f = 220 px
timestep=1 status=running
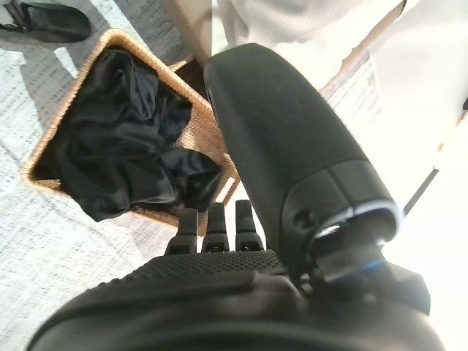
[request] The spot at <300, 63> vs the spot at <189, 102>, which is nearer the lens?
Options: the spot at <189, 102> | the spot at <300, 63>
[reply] the spot at <300, 63>
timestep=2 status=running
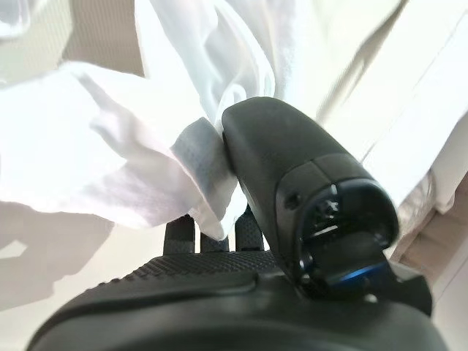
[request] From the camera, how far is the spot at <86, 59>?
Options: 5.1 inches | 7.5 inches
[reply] 7.5 inches
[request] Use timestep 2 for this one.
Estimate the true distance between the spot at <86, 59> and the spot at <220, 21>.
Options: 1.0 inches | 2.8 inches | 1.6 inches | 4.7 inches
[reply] 4.7 inches
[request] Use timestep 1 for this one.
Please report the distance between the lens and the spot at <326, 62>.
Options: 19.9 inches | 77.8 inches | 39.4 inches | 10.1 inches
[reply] 19.9 inches
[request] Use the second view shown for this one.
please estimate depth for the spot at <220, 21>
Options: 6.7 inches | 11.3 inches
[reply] 6.7 inches
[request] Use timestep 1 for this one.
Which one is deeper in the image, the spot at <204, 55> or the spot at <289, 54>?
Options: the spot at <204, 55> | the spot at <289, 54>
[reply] the spot at <204, 55>
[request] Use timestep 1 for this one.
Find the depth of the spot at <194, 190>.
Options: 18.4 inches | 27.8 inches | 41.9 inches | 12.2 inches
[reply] 27.8 inches
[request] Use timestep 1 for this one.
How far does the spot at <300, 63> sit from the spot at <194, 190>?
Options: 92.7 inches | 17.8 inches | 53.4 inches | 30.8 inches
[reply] 17.8 inches
